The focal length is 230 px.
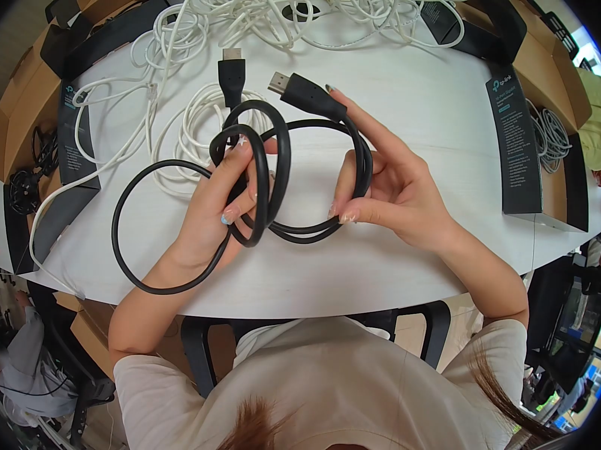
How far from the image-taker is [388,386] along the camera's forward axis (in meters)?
0.176

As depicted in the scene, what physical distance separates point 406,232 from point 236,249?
14.1 cm

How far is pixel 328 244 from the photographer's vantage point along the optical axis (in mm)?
240

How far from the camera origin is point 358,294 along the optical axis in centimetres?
24.7

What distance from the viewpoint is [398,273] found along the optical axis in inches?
9.68

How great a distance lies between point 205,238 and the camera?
16.3cm

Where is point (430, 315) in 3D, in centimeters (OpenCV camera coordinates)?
(28.3, 19.4, 41.2)

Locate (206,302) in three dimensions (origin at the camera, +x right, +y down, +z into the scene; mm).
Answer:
(-111, 93, 246)

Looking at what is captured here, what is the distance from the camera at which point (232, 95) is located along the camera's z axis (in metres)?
0.144

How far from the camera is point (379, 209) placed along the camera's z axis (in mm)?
152

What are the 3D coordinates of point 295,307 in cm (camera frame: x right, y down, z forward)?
(-0.5, 9.3, 24.7)

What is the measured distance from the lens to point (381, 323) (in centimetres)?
43.5

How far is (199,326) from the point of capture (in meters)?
0.394
